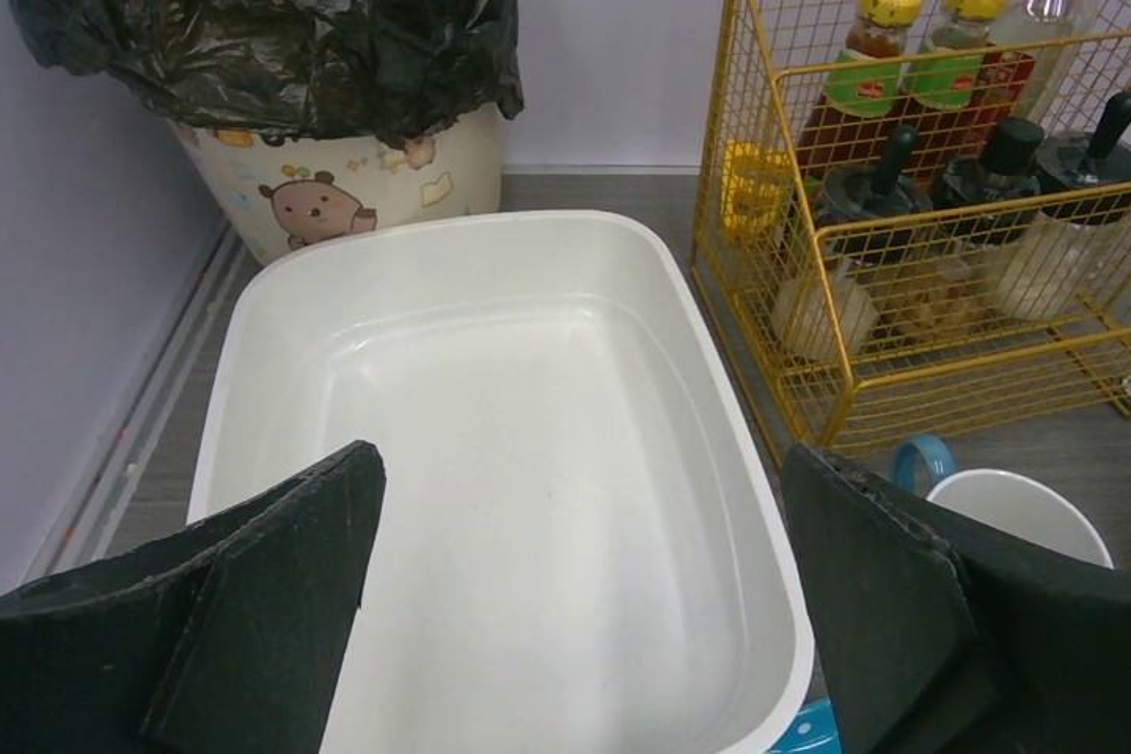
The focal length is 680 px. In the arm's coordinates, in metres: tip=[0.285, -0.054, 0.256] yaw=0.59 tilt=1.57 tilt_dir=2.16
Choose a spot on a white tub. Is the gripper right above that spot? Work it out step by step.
White tub: at (580, 621)
Spot straight below the gripper: (593, 732)
Gap right in the picture ≈ -0.008 m
Gap up in the picture ≈ 0.055 m
Picture right, in the arm's axes = (cos(yaw), sin(yaw)) = (cos(0.59), sin(0.59)) = (0.831, 0.556)
Picture up, in the arm's axes = (-sin(yaw), cos(yaw)) = (-0.556, 0.831)
Move = gap right × picture right + gap up × picture up = -0.008 × (0.831, 0.556) + 0.055 × (-0.556, 0.831) = (-0.037, 0.041) m
Goal = tip + move = (0.285, -0.054) + (-0.037, 0.041) = (0.248, -0.013) m
Length of the move = √((-0.037)² + 0.041²) = 0.055 m
Lined up (within 0.02 m)? 0.055 ≥ 0.02, so no
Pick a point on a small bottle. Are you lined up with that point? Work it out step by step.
Small bottle: at (844, 132)
Spot straight below the gripper: (593, 732)
Gap right in the picture ≈ 0.149 m
Gap up in the picture ≈ 0.294 m
Picture right, in the arm's axes = (cos(yaw), sin(yaw)) = (cos(0.59), sin(0.59)) = (0.831, 0.556)
Picture up, in the arm's axes = (-sin(yaw), cos(yaw)) = (-0.556, 0.831)
Move = gap right × picture right + gap up × picture up = 0.149 × (0.831, 0.556) + 0.294 × (-0.556, 0.831) = (-0.040, 0.327) m
Goal = tip + move = (0.285, -0.054) + (-0.040, 0.327) = (0.245, 0.273) m
Length of the move = √((-0.040)² + 0.327²) = 0.329 m
Lined up (within 0.02 m)? 0.329 ≥ 0.02, so no
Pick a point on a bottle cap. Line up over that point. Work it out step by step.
Bottle cap: at (1084, 161)
Spot straight below the gripper: (593, 732)
Gap right in the picture ≈ 0.284 m
Gap up in the picture ≈ 0.267 m
Picture right, in the arm's axes = (cos(yaw), sin(yaw)) = (cos(0.59), sin(0.59)) = (0.831, 0.556)
Picture up, in the arm's axes = (-sin(yaw), cos(yaw)) = (-0.556, 0.831)
Move = gap right × picture right + gap up × picture up = 0.284 × (0.831, 0.556) + 0.267 × (-0.556, 0.831) = (0.088, 0.380) m
Goal = tip + move = (0.285, -0.054) + (0.088, 0.380) = (0.373, 0.326) m
Length of the move = √(0.088² + 0.380²) = 0.390 m
Lined up before the move (within 0.02 m)? 0.390 ≥ 0.02, so no
